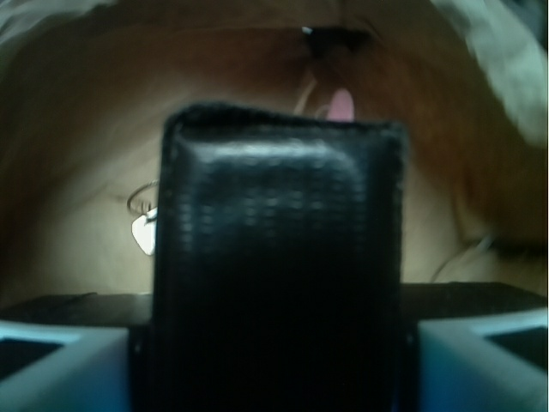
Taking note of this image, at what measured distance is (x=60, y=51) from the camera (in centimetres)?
11.1

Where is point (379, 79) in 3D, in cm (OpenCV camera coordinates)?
(7.2, -7.9, 16.8)

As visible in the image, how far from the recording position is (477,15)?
0.241 feet

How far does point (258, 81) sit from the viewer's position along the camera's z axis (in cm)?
18.0

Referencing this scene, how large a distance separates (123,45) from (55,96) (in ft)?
0.136

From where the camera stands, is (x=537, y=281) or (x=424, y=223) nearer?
(x=537, y=281)

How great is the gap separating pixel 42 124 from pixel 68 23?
2.15 inches

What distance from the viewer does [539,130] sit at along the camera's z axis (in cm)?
7.7

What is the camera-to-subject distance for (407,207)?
171 mm

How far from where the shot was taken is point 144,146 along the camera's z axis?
16.8cm

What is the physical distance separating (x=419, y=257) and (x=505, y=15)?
0.128m

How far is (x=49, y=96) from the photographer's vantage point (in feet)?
0.411

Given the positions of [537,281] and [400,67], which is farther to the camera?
[400,67]

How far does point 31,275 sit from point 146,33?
0.481 feet

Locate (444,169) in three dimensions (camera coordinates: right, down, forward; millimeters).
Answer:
(112, -25, 168)

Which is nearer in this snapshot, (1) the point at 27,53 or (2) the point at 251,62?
(1) the point at 27,53

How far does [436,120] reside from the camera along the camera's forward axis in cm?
16.2

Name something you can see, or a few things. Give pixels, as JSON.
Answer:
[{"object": "box", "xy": [279, 275]}]
